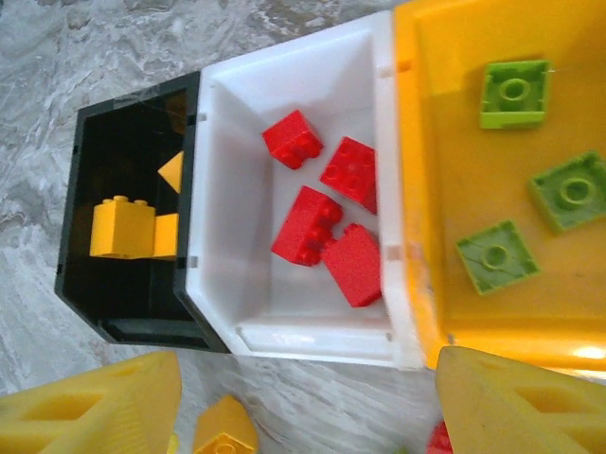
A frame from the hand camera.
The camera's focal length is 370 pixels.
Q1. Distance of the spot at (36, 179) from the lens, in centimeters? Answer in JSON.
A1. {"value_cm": 43.1}

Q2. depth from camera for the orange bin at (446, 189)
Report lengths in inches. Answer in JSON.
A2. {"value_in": 9.0}

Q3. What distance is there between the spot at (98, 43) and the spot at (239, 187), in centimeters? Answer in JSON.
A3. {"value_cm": 32.9}

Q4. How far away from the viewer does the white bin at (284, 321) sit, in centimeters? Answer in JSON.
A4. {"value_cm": 23.2}

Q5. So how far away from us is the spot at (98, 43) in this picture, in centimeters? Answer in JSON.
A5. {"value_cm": 42.7}

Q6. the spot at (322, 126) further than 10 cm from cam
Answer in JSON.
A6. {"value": true}

